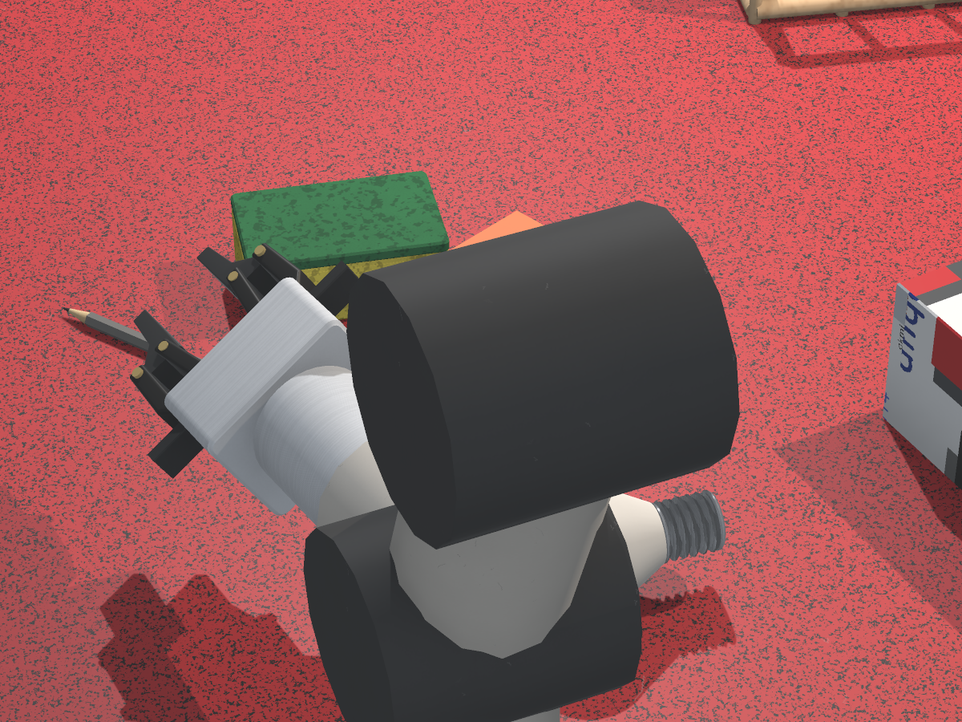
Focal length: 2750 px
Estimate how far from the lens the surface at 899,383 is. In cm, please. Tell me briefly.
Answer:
Close to 119.5cm.
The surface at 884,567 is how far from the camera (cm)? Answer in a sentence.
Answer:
Its depth is about 113.9cm.
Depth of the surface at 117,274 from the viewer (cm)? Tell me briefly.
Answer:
Somewhere near 130.6cm.
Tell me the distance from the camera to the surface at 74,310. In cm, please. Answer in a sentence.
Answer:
That's 127.5cm.
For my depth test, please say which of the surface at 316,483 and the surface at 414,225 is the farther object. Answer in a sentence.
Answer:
The surface at 414,225 is the more distant one.
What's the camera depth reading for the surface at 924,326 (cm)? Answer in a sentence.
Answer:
The depth is 116.2cm.
